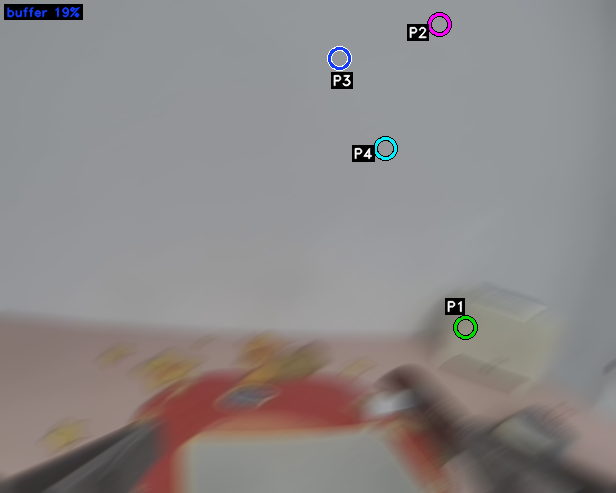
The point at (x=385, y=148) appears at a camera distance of 471 millimeters.
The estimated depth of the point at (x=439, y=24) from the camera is 436 millimeters.
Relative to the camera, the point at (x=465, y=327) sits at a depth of 472 millimeters.
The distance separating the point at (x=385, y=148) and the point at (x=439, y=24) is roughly 237 millimeters.
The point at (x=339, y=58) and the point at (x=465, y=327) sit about 480 millimeters from each other.
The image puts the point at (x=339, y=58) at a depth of 467 millimeters.
